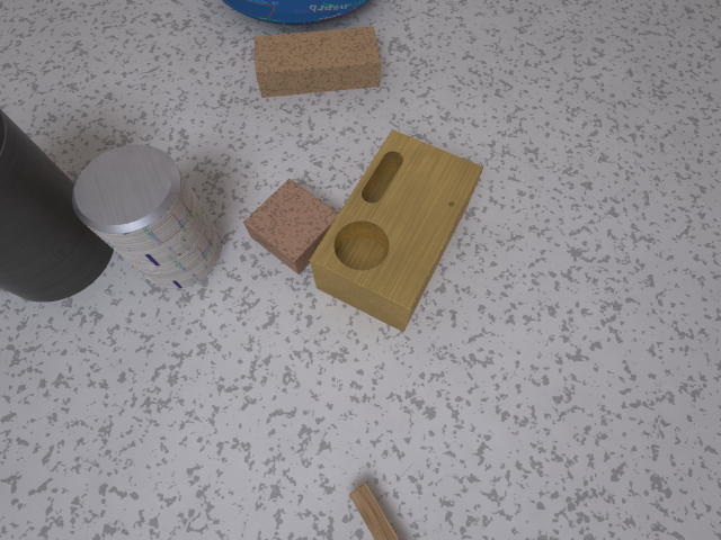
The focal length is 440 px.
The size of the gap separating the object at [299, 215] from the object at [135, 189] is 2.6 cm.
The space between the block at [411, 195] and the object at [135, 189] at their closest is 9.2 cm.
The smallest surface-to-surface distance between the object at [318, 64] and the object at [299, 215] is 12.9 cm.
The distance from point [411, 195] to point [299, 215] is 10.0 cm.
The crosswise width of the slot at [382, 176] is 1.7 cm.
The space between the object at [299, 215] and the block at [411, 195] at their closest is 0.9 cm.
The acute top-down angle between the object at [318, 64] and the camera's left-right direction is 7 deg.
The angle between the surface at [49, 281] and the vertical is 1 deg.
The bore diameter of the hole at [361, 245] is 4.3 cm.
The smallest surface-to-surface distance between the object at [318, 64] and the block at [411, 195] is 11.1 cm.
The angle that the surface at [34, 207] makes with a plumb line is 1 deg.
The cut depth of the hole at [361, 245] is 2.8 cm.
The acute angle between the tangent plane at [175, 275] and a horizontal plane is 90 deg.
